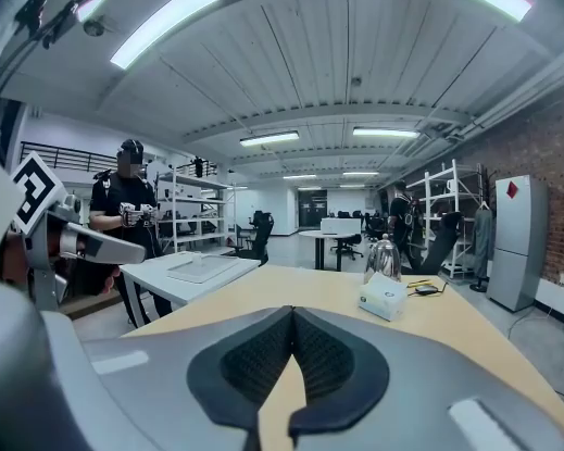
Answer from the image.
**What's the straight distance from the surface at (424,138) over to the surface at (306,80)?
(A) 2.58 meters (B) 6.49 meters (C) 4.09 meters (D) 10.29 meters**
A

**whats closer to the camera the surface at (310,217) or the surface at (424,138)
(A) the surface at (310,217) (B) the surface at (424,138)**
B

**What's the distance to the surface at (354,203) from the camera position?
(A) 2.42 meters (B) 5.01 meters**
B

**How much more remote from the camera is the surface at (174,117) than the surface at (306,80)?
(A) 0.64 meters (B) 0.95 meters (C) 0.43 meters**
A

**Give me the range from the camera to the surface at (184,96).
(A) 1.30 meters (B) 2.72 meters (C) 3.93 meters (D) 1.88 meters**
D

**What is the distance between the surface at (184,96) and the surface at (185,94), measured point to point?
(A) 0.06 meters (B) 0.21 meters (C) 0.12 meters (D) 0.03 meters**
A

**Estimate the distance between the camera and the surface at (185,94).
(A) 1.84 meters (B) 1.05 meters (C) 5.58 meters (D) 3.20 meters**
A

